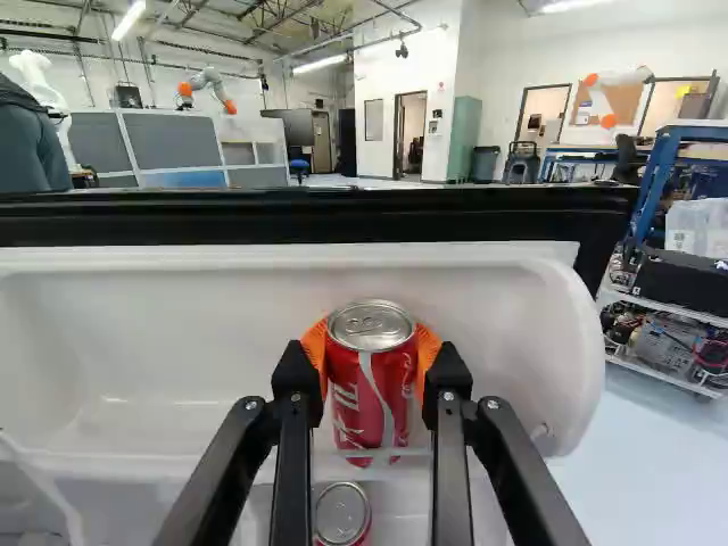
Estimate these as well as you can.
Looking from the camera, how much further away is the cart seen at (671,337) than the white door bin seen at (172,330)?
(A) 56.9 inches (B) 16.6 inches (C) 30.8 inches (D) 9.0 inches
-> (C) 30.8 inches
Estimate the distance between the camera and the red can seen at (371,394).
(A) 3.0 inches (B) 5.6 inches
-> (B) 5.6 inches
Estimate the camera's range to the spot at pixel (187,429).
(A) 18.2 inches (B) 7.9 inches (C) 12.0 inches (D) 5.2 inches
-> (B) 7.9 inches
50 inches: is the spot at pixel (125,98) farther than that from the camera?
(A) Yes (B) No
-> (A) Yes
